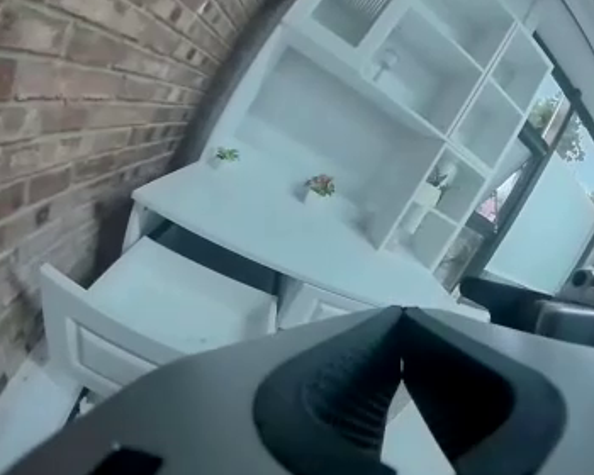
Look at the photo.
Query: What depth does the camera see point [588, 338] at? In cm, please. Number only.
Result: 10.0
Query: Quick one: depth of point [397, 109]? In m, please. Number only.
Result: 0.794
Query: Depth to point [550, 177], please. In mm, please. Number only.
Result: 1414
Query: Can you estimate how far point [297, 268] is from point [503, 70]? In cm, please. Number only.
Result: 134.7
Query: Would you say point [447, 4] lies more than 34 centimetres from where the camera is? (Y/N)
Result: Y
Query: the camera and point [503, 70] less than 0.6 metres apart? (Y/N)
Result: N
